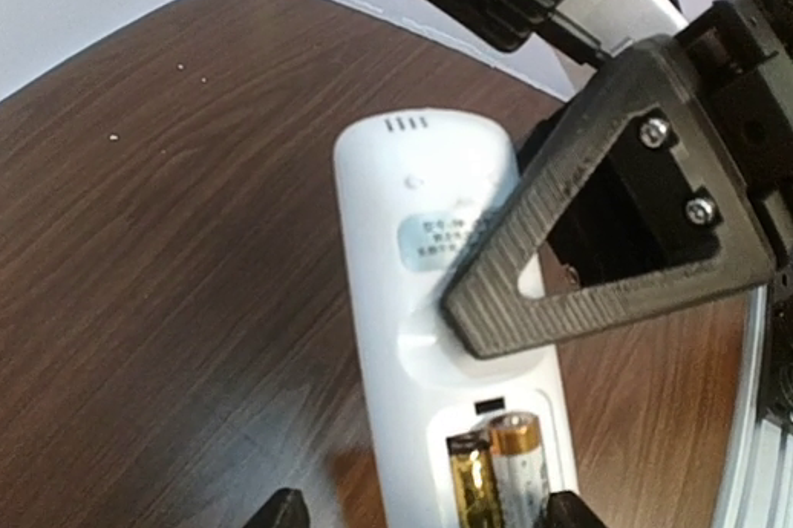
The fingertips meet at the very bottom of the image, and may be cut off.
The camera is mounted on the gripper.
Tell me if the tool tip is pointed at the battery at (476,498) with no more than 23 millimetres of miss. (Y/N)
Y
